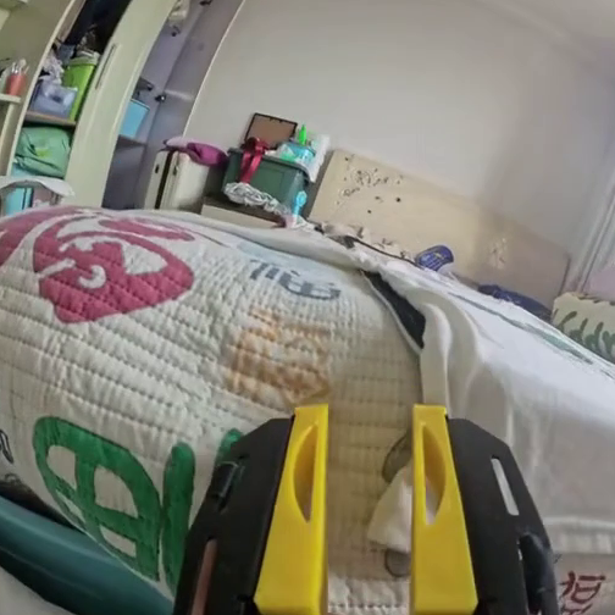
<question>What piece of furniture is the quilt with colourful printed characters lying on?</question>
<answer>A bed</answer>
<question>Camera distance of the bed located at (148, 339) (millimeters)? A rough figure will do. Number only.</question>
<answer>243</answer>
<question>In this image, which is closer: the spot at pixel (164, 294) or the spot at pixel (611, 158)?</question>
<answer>spot at pixel (164, 294)</answer>
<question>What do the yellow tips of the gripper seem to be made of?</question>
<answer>Plastic</answer>
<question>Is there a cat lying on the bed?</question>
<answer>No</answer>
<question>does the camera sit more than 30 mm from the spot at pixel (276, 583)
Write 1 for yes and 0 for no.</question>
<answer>1</answer>
